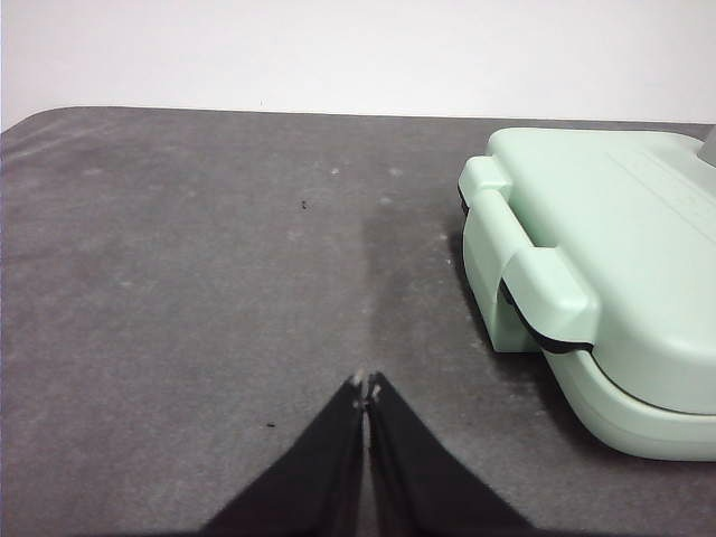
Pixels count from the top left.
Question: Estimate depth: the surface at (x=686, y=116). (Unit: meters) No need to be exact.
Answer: 0.73m.

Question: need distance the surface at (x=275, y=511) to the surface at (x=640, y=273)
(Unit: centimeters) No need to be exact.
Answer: 20cm.

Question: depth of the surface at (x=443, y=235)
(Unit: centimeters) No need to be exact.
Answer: 42cm.

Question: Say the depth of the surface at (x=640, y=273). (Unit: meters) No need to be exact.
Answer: 0.22m.

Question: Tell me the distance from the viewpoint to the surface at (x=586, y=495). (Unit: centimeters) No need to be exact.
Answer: 23cm.

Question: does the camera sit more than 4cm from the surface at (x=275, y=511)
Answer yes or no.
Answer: Yes.

